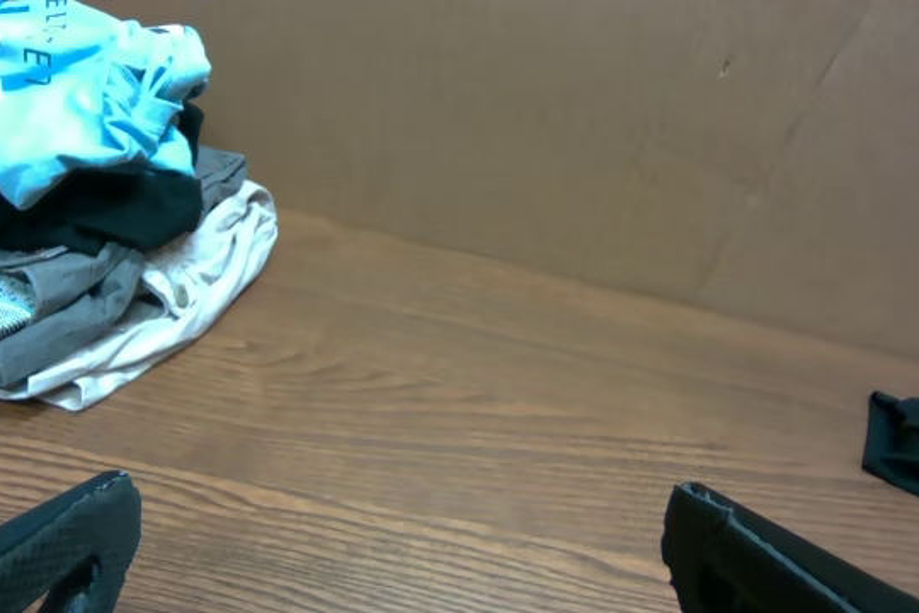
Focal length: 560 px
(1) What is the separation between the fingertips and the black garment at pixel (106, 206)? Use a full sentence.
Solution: The black garment at pixel (106, 206) lies roughly 301 mm from the fingertips.
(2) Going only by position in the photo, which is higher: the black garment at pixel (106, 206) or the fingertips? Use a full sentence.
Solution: The black garment at pixel (106, 206) is higher in the photo.
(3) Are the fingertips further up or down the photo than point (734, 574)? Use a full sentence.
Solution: The fingertips are further up in the photo.
